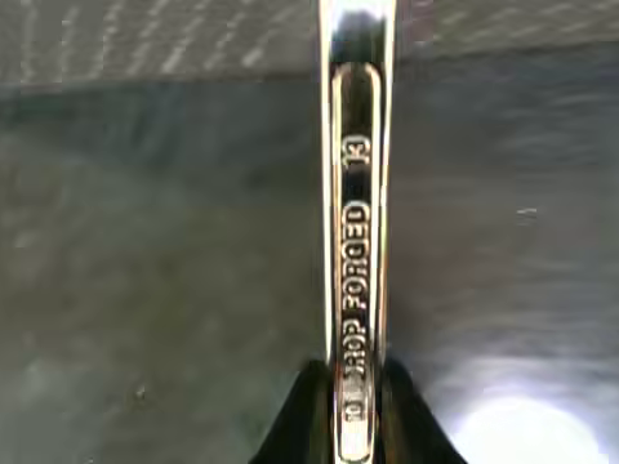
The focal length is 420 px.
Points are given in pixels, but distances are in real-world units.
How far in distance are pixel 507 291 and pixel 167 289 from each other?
185 millimetres

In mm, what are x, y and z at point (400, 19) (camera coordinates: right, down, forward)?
(51, -118, 228)

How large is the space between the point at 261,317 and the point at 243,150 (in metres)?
0.10

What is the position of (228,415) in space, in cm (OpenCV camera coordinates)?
(-4.2, 9.6, 22.1)

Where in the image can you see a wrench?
(353, 193)

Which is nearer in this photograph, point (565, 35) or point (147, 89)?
point (565, 35)

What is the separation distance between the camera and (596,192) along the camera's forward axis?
20.3 centimetres

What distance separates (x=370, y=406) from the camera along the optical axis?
3.35 inches

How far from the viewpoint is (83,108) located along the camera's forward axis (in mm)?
285

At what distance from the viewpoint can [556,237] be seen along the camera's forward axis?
202mm

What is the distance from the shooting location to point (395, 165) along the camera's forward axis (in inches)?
9.06

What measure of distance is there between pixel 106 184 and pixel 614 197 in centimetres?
28.9

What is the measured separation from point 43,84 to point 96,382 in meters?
0.20

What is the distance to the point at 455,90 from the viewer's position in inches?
9.09

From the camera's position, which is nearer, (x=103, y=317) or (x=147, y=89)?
(x=103, y=317)

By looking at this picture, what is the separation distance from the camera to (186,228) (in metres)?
0.25

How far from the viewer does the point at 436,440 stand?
0.06 meters

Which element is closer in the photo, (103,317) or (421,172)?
(421,172)
